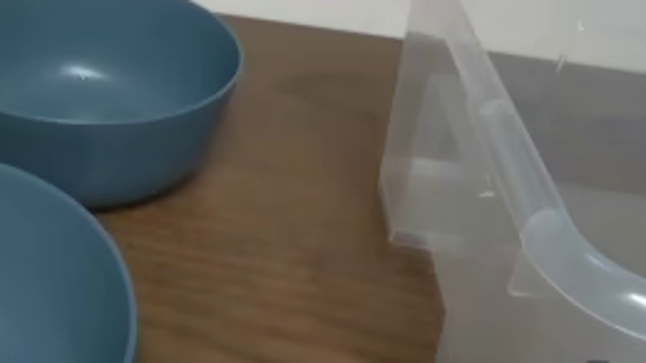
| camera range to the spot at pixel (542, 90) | 450 mm. |
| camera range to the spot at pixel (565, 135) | 469 mm. |
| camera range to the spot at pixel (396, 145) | 421 mm. |
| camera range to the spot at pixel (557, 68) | 441 mm. |
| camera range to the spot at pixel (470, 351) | 283 mm. |
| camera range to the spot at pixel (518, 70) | 441 mm. |
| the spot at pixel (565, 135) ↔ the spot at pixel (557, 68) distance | 44 mm. |
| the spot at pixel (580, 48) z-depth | 435 mm. |
